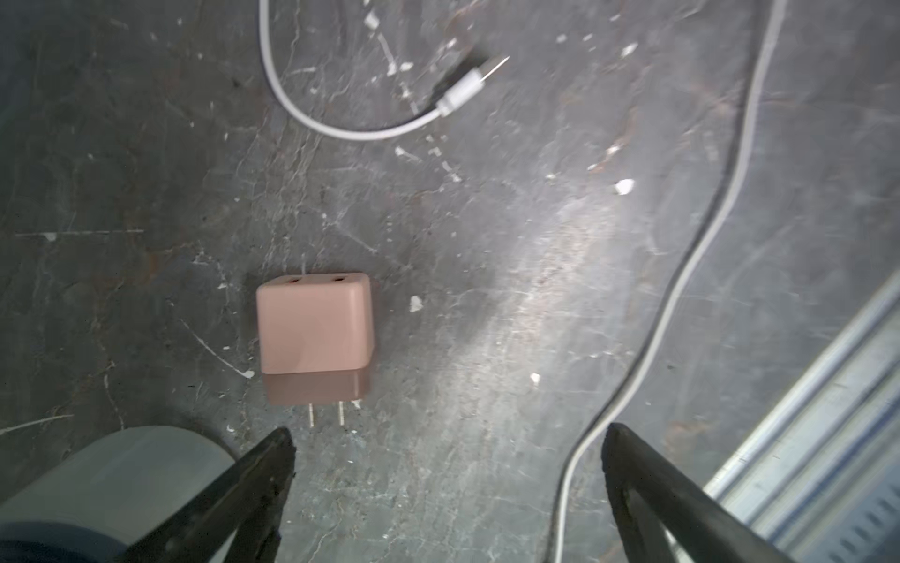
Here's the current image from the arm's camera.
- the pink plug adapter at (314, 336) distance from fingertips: 63 millimeters
